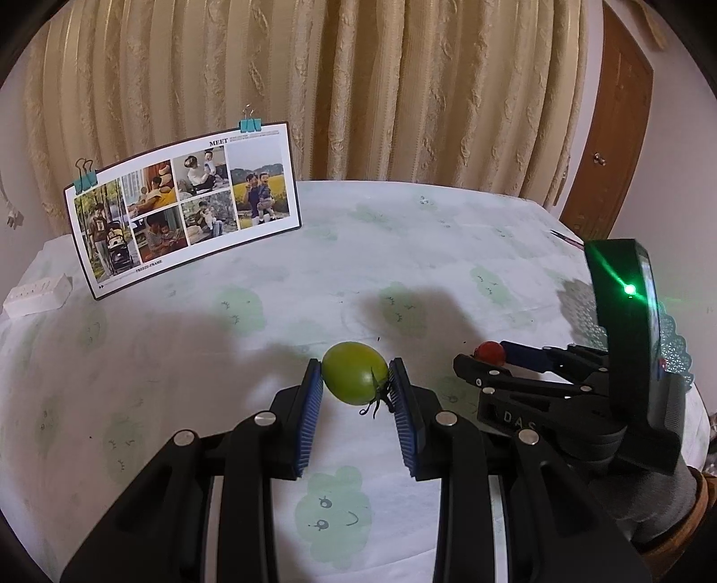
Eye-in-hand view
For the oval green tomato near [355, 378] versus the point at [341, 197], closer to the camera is the oval green tomato near [355, 378].
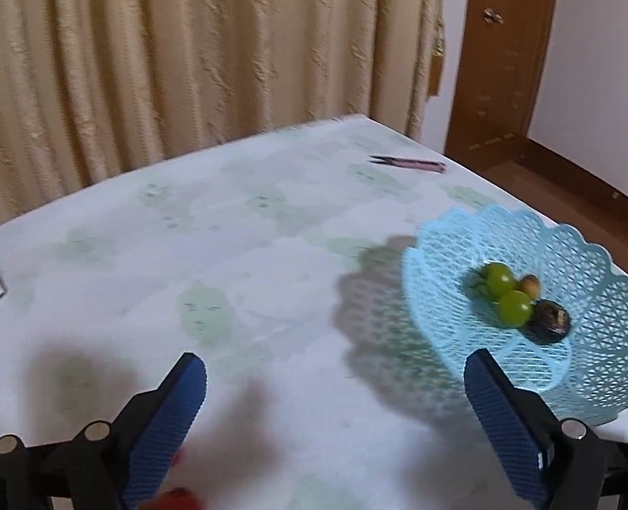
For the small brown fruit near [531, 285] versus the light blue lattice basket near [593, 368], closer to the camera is the light blue lattice basket.
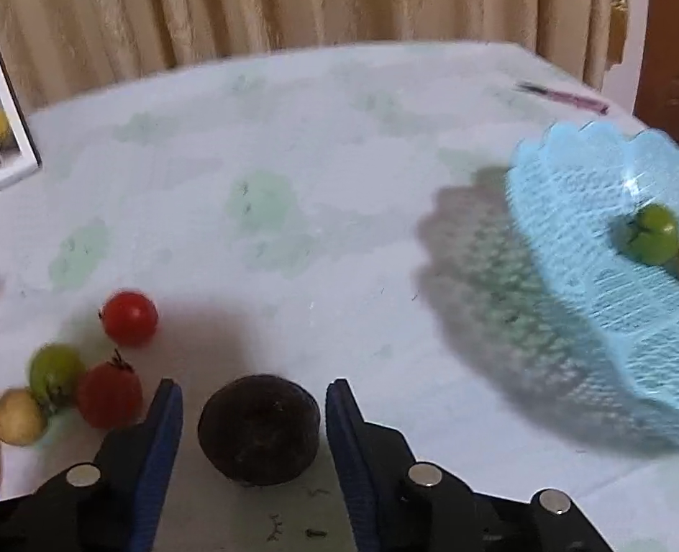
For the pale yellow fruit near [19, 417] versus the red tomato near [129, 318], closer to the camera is the pale yellow fruit.
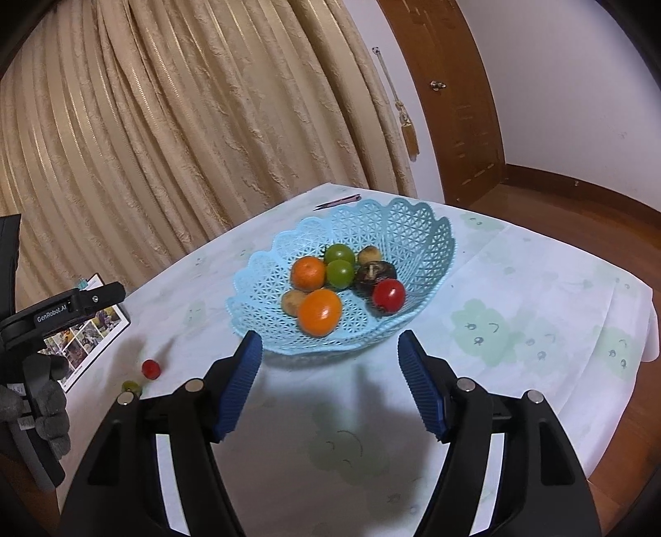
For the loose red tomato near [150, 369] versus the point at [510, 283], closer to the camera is the point at [510, 283].
